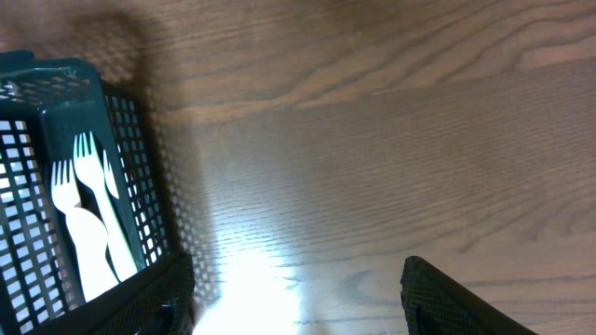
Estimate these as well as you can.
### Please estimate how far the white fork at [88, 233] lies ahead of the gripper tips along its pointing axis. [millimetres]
170

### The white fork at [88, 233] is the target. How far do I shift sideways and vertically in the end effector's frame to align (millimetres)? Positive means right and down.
(-207, 113)

